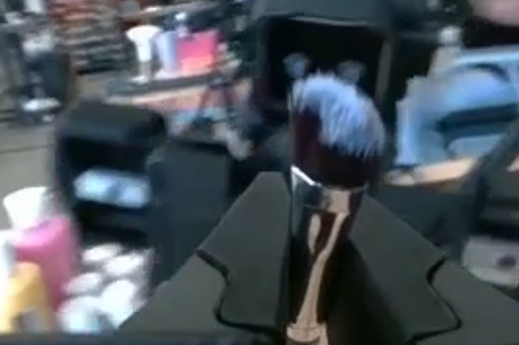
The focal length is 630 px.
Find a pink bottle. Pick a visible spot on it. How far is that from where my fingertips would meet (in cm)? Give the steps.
Where the fingertips would meet: at (304, 216), depth ≈ 11.0 cm
Pink bottle: at (43, 236), depth ≈ 44.6 cm
Ahead = object depth - fingertip depth = 44.6 - 11.0 = 33.6 cm
Right of the fingertips ≈ -15.3 cm
Down from the fingertips ≈ 7.3 cm
Distance = √(ahead² + right² + down²) = √(33.6² + (-15.3)² + 7.3²) = 37.6 cm
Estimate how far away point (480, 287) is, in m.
0.07
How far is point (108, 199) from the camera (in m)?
0.24
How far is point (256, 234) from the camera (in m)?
0.08
